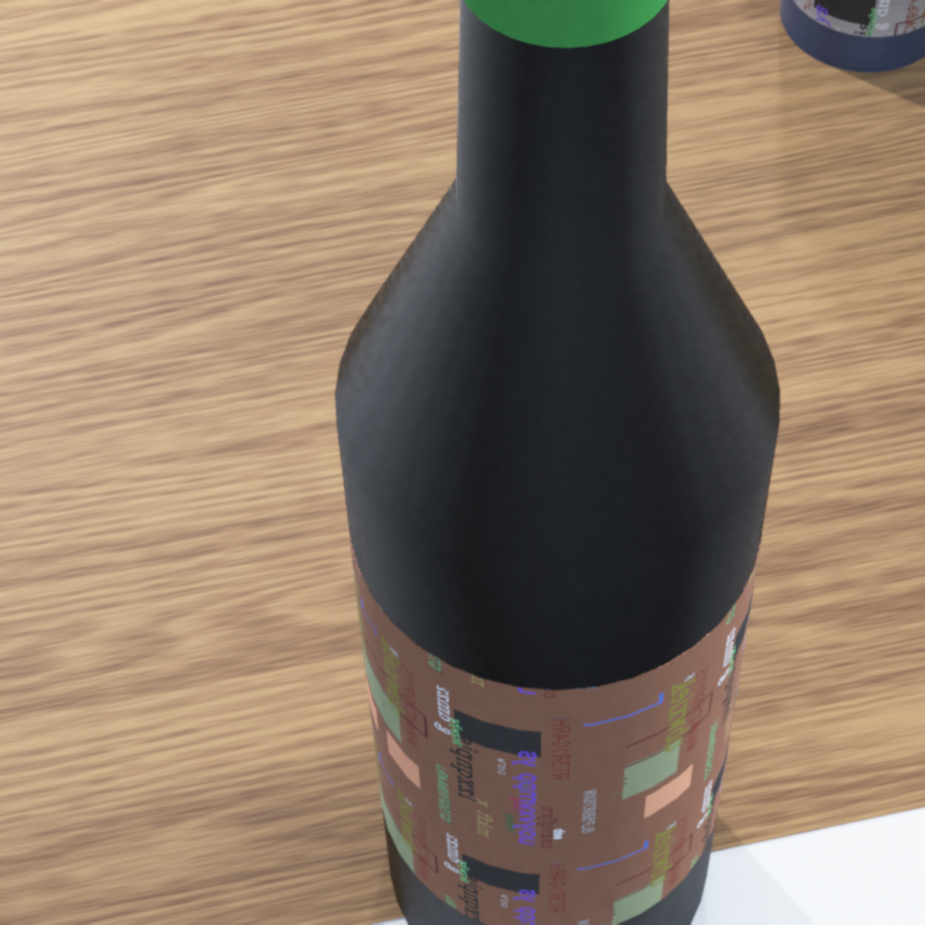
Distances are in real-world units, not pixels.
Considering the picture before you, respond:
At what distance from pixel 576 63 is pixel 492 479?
0.080 metres

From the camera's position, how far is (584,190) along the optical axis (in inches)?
12.73

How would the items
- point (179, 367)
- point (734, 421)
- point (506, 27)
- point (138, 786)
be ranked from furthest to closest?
point (179, 367) > point (138, 786) > point (734, 421) > point (506, 27)

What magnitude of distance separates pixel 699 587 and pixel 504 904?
12.2 centimetres

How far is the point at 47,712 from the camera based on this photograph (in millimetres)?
567

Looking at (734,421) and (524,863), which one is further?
(524,863)

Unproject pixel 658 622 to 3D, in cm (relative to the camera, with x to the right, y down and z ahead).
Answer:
(3.3, 2.7, 38.6)

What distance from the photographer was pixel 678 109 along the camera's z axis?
2.217 ft

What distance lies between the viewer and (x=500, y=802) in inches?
17.26

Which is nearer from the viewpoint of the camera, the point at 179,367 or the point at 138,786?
the point at 138,786

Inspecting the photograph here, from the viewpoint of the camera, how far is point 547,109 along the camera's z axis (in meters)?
0.311

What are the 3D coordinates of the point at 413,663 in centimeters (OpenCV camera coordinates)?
(-0.9, 3.6, 41.1)

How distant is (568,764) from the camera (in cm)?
42.2

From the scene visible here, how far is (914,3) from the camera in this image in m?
0.661

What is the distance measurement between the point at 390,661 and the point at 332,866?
0.446ft

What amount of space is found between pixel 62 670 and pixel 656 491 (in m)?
0.254

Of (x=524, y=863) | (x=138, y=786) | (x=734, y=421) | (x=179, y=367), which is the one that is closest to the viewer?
(x=734, y=421)

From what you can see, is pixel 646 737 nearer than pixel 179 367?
Yes

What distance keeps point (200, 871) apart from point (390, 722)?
0.386ft

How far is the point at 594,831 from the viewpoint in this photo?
0.447 meters

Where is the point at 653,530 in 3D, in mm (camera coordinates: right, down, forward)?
(31, 11, 366)

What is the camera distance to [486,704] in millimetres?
407

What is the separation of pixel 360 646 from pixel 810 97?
22.5 cm
